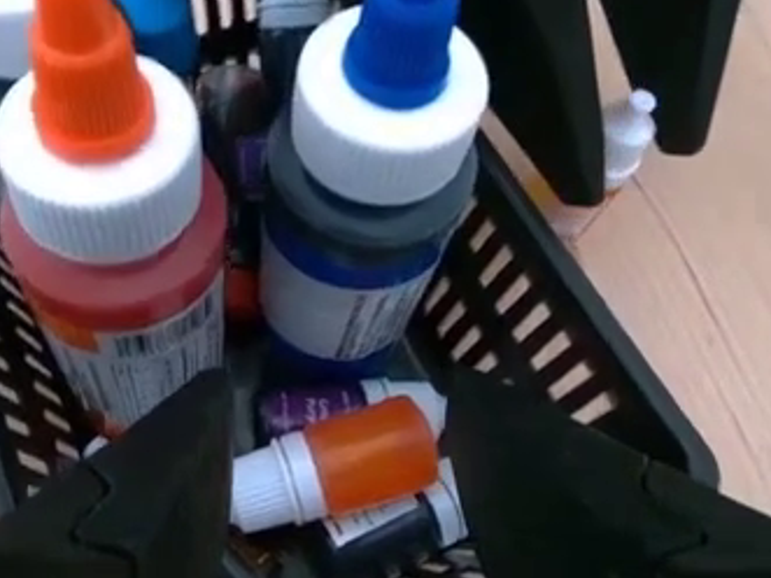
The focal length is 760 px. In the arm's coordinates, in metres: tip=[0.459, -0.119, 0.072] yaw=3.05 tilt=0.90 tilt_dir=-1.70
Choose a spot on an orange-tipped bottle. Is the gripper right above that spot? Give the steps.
Orange-tipped bottle: at (96, 201)
Going straight down, the gripper lands at: (320, 489)
Offset right in the image ≈ -0.034 m
Offset up in the image ≈ 0.016 m
Image right, in the arm's axes = (cos(yaw), sin(yaw)) = (cos(3.05), sin(3.05)) = (-0.996, 0.091)
Image up, in the arm's axes = (-sin(yaw), cos(yaw)) = (-0.091, -0.996)
Move = offset right × image right + offset up × image up = -0.034 × (-0.996, 0.091) + 0.016 × (-0.091, -0.996) = (0.032, -0.019) m
Goal = tip + move = (0.459, -0.119) + (0.032, -0.019) = (0.491, -0.138) m
Distance to move = √(0.032² + (-0.019)²) = 0.037 m
Lined up (within 0.02 m)? 0.037 ≥ 0.02, so no
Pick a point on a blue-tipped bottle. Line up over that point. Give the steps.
Blue-tipped bottle: at (373, 154)
Going straight down, the gripper lands at: (320, 489)
Offset right in the image ≈ 0.003 m
Offset up in the image ≈ 0.026 m
Image right, in the arm's axes = (cos(yaw), sin(yaw)) = (cos(3.05), sin(3.05)) = (-0.996, 0.091)
Image up, in the arm's axes = (-sin(yaw), cos(yaw)) = (-0.091, -0.996)
Move = offset right × image right + offset up × image up = 0.003 × (-0.996, 0.091) + 0.026 × (-0.091, -0.996) = (-0.005, -0.026) m
Goal = tip + move = (0.459, -0.119) + (-0.005, -0.026) = (0.454, -0.145) m
Distance to move = √((-0.005)² + (-0.026)²) = 0.026 m
Lined up to begin with (within 0.02 m)? 0.026 ≥ 0.02, so no
